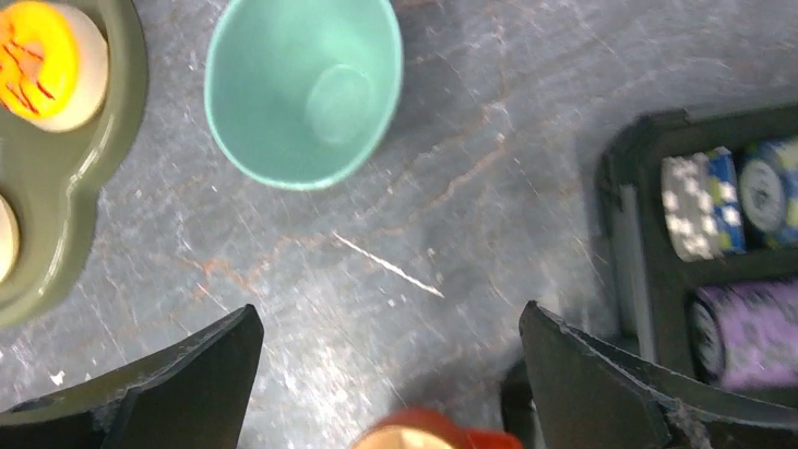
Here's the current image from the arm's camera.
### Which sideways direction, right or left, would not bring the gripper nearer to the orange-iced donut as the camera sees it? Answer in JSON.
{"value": "right"}

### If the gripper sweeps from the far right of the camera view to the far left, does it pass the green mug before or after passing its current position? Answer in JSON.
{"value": "after"}

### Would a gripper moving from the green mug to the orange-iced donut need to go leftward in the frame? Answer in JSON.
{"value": "yes"}

